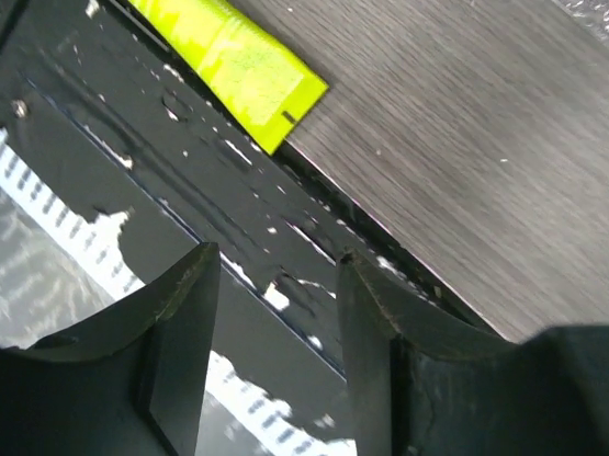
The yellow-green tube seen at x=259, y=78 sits 91 mm from the gripper's fingertips.
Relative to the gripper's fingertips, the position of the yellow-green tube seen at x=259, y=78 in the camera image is higher.
